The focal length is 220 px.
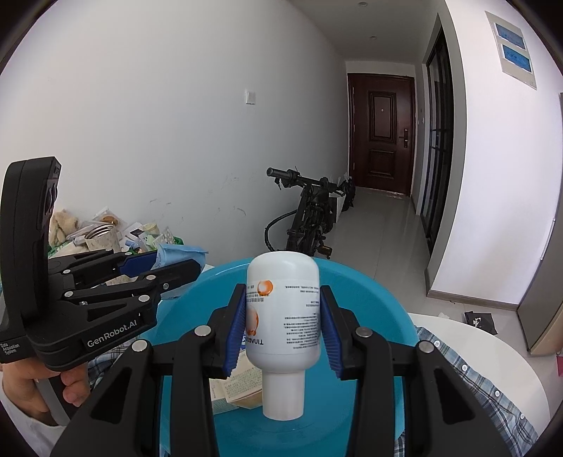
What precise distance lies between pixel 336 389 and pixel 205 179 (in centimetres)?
97.8

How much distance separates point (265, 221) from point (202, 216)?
1.943ft

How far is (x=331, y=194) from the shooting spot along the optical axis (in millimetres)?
2266

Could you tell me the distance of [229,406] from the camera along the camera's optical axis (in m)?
0.201

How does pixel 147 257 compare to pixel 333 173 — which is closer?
pixel 147 257

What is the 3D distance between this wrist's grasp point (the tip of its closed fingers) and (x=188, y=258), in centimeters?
8.5

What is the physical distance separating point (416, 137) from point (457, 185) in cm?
262.4

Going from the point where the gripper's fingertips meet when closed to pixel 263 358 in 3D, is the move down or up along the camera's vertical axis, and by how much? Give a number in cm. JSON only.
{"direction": "down", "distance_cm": 1.9}

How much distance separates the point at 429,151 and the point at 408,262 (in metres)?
1.682

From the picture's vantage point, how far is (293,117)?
1590mm

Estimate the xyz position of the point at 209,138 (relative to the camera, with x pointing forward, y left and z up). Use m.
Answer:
(0.920, 0.338, 0.462)

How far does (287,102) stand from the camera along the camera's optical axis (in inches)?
57.65

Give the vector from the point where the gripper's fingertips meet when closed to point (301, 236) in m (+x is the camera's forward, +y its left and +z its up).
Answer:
(0.937, -0.103, 0.032)

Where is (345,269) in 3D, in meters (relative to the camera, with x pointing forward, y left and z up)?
(0.329, -0.103, -0.053)

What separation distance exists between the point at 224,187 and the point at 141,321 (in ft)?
3.496

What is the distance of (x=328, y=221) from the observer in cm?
216.4

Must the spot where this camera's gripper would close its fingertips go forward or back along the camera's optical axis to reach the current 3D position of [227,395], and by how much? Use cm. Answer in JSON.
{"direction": "forward", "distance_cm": 5.6}

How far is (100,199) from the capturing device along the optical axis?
0.529m

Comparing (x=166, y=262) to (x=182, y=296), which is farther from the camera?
(x=182, y=296)

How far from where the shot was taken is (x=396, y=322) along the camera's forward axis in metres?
0.226

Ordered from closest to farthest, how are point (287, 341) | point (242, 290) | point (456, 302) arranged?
point (287, 341) < point (242, 290) < point (456, 302)

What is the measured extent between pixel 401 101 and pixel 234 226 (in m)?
3.560

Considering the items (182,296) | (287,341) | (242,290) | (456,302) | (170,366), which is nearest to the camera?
(170,366)

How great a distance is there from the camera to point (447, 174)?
1.521m

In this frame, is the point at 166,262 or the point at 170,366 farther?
the point at 166,262

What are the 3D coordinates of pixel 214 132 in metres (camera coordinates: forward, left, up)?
(0.938, 0.321, 0.502)

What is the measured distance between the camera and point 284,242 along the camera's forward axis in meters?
1.857
